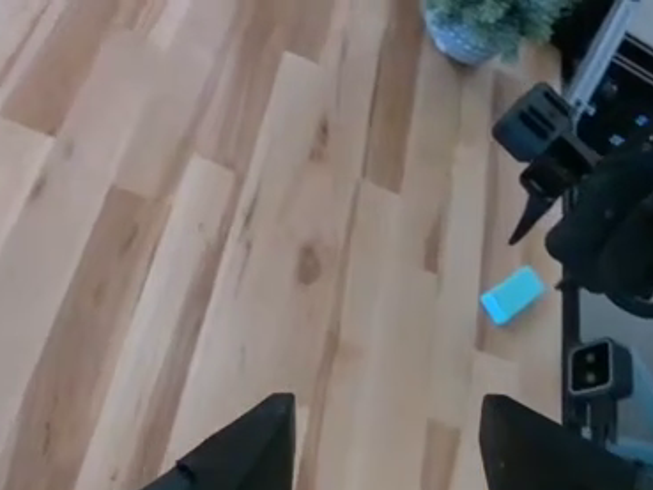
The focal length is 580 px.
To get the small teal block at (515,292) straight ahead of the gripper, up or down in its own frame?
down
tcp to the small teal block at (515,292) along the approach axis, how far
0.393m
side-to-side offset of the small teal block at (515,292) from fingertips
right: 0.140m
